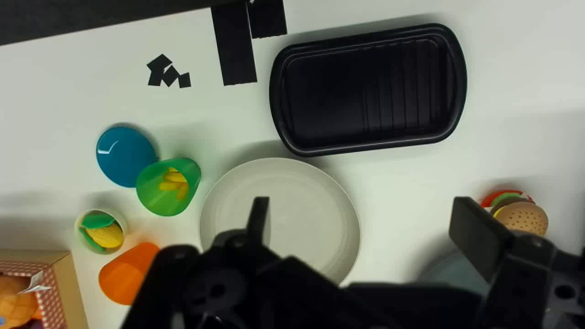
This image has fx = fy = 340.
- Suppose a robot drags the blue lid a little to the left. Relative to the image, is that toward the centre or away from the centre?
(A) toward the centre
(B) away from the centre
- (B)
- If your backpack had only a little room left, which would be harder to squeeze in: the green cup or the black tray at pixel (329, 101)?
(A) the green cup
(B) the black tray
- (B)
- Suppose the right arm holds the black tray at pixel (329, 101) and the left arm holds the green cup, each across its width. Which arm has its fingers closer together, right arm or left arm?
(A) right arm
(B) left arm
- (B)
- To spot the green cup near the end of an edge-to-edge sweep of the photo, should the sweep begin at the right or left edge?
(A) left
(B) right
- (B)
